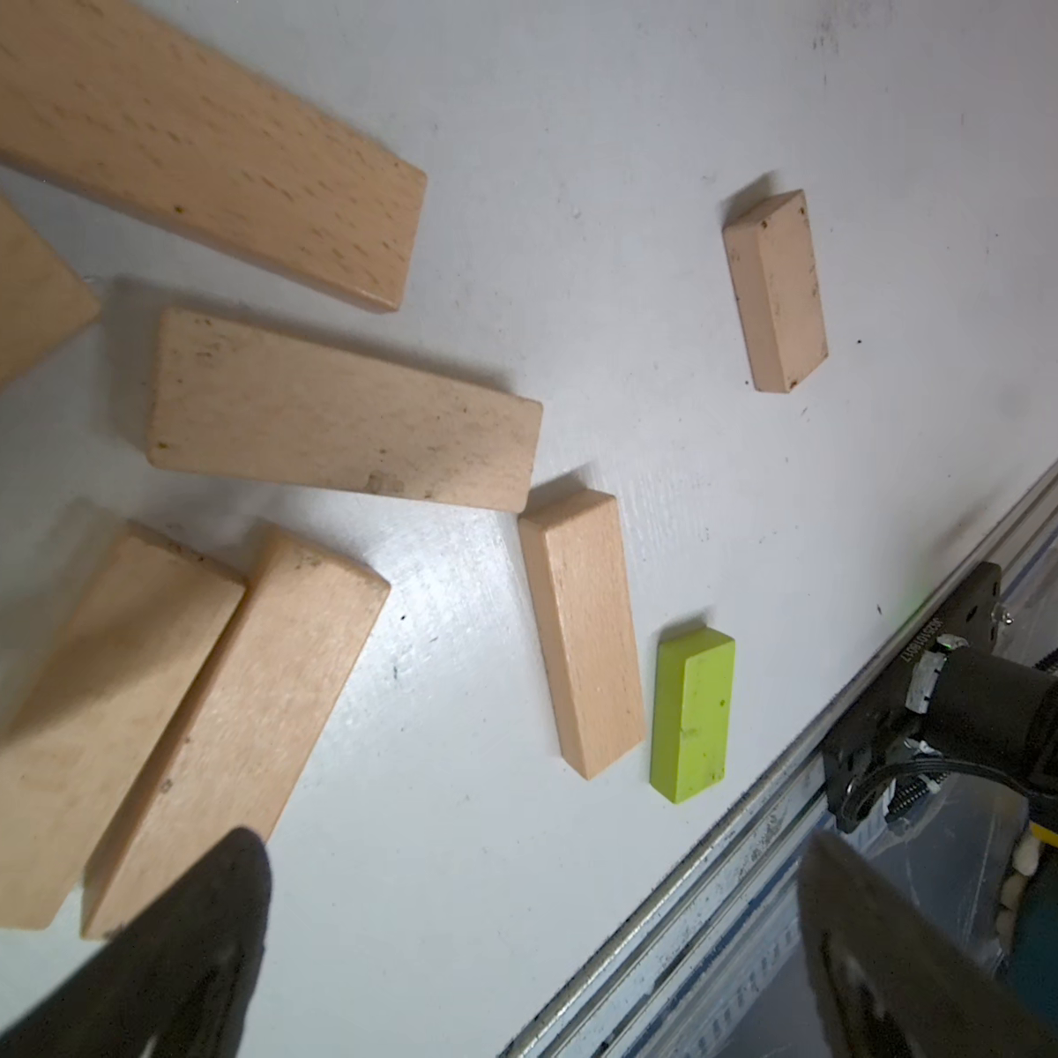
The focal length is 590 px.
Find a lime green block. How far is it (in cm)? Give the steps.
Location: (693, 663)
Edge pixels: (683, 799), (699, 629)
Size in pixels = √((699 − 683)² + (799 − 629)²) = 171 px
Real size ≈ 6.4 cm
Distance from the camera = focal length × real size ÷ size in pixels = 590 × 6.4 ÷ 171 = 22.1 cm
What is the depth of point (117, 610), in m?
0.114
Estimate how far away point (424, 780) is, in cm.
17.8
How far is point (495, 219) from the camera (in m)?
0.155
